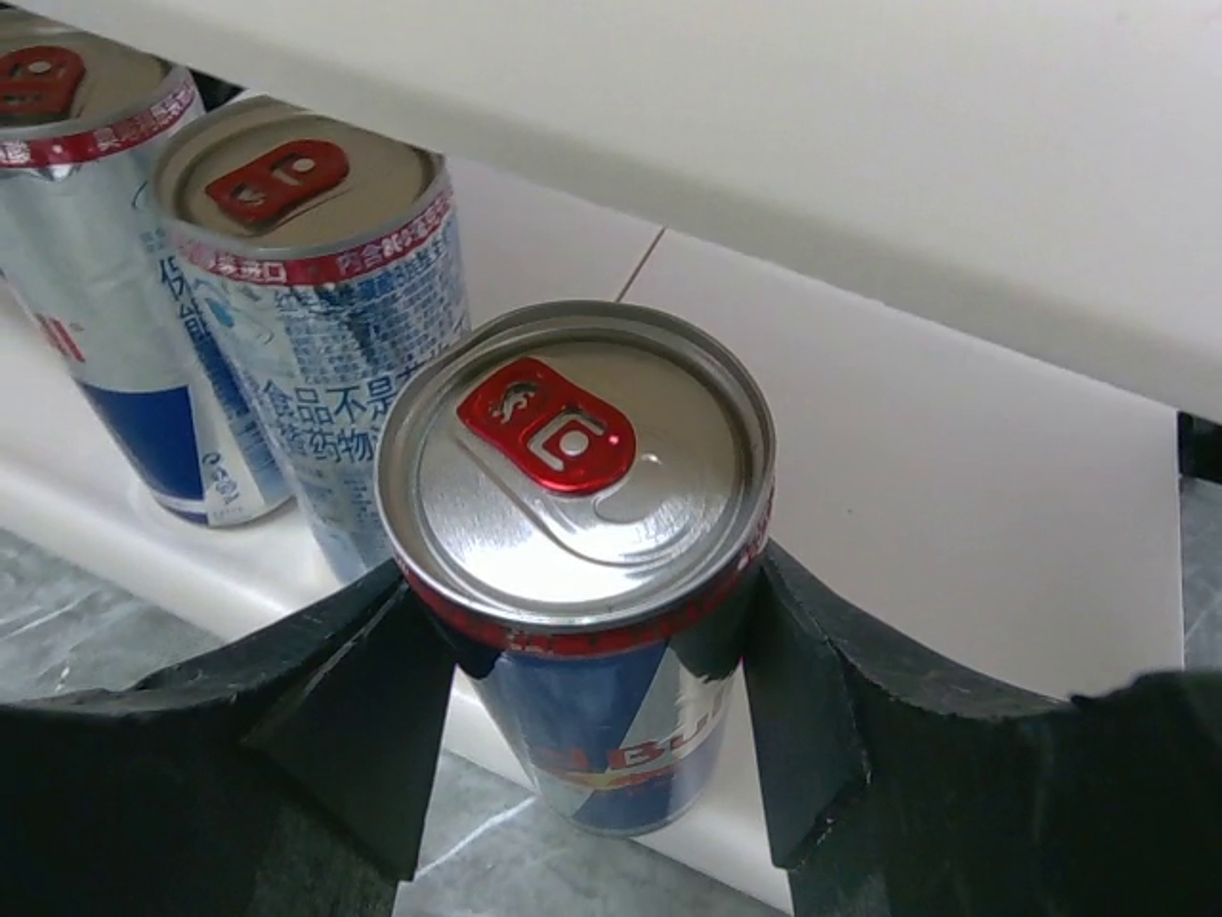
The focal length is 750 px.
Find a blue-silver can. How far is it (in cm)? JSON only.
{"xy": [312, 224], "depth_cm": 12.6}
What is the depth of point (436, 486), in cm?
9.5
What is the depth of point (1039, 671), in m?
0.23
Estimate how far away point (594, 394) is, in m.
0.10
